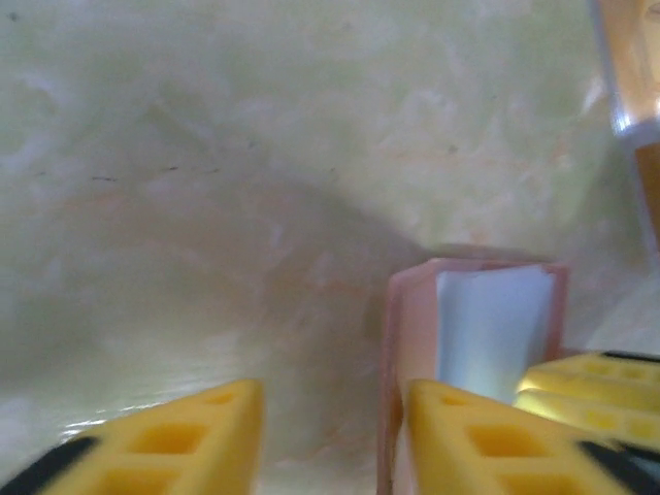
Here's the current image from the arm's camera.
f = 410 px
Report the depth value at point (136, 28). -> roughly 105 mm
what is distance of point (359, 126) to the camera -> roughly 138 mm
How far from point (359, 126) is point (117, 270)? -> roughly 87 mm
